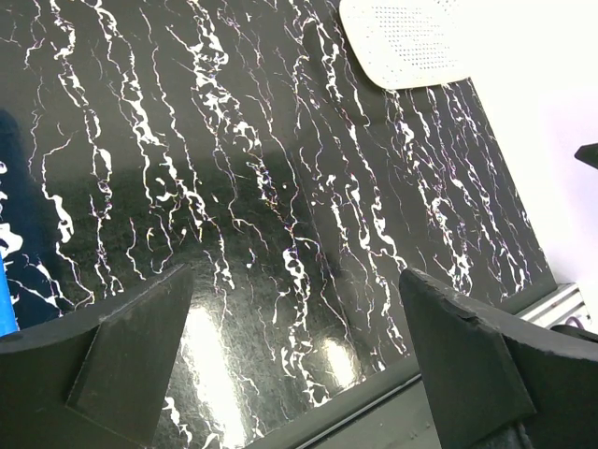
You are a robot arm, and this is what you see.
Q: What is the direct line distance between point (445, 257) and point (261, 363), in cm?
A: Around 36.8 cm.
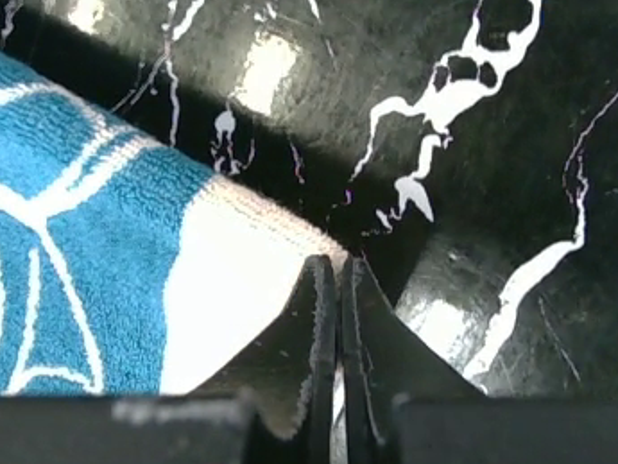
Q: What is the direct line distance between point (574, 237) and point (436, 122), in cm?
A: Around 4.5 cm.
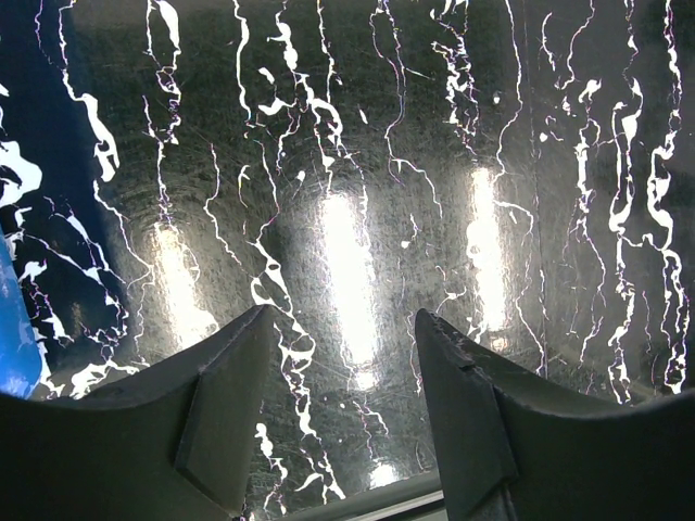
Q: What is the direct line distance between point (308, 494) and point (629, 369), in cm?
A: Around 30.4 cm.
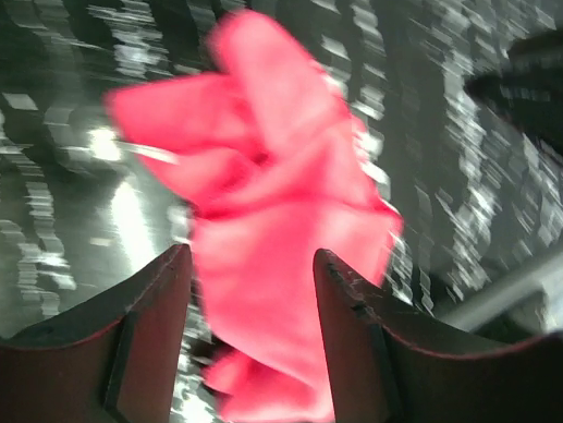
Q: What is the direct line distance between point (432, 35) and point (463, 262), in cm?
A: Around 23.8 cm.
